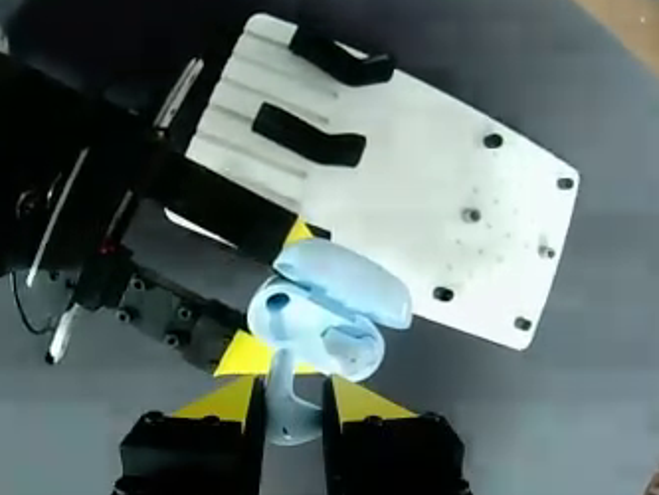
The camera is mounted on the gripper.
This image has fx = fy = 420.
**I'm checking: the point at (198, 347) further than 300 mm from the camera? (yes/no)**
No

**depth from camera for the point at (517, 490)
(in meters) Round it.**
Approx. 0.33 m

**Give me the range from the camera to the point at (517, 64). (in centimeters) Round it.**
Approx. 31 cm

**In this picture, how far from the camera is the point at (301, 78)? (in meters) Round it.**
Approx. 0.27 m

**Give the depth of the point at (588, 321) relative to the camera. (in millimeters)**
Approx. 335 mm

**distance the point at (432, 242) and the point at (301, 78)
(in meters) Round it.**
Approx. 0.15 m

